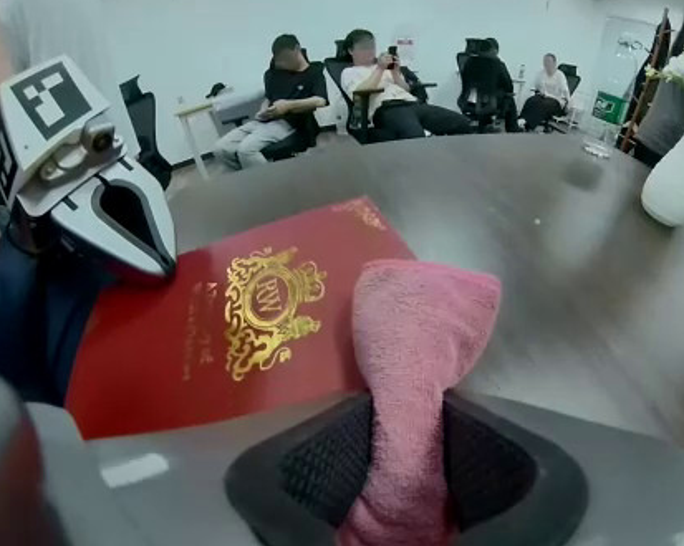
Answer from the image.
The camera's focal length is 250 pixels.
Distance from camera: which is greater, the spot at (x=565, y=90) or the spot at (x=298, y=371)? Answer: spot at (x=565, y=90)
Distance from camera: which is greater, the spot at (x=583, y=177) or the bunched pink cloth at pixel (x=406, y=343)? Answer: spot at (x=583, y=177)
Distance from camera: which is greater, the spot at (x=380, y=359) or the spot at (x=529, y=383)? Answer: spot at (x=529, y=383)
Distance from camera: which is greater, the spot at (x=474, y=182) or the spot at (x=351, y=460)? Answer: spot at (x=474, y=182)
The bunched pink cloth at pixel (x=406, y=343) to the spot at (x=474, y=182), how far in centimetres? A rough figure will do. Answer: 32
